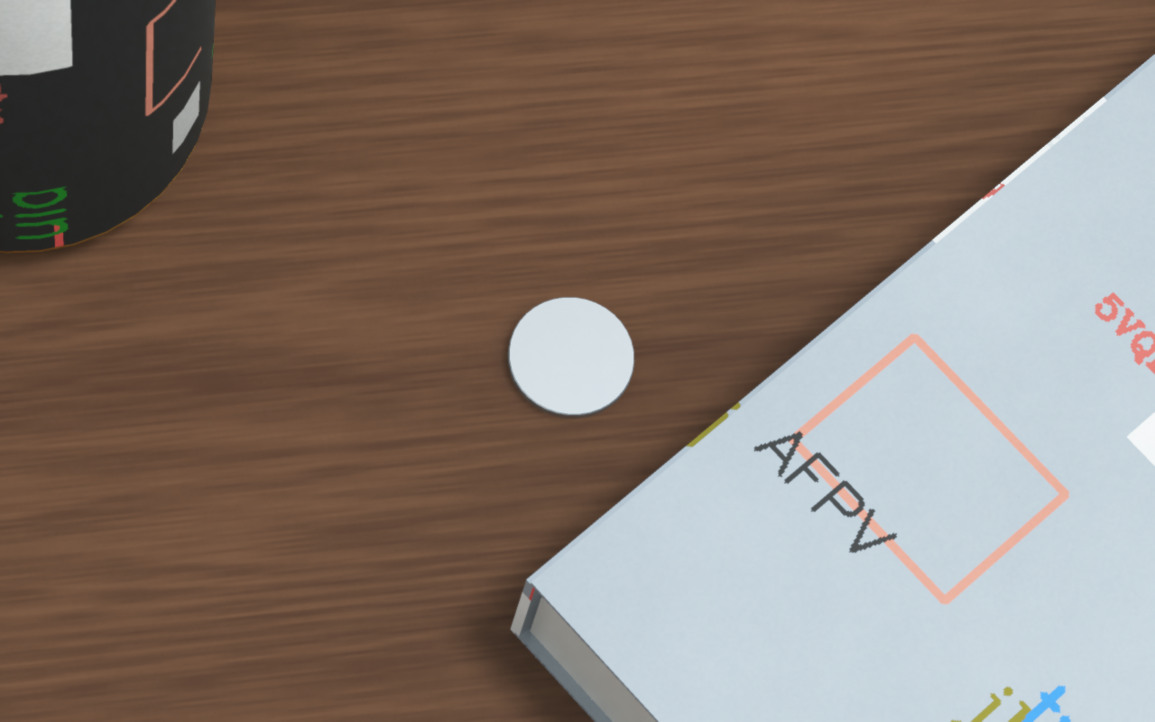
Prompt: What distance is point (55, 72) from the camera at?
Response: 56.8 cm

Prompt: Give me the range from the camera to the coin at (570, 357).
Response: 64.0 cm

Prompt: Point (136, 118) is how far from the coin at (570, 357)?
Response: 8.9 cm

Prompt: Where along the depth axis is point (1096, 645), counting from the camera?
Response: 60.4 cm

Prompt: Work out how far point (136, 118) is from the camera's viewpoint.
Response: 59.9 cm

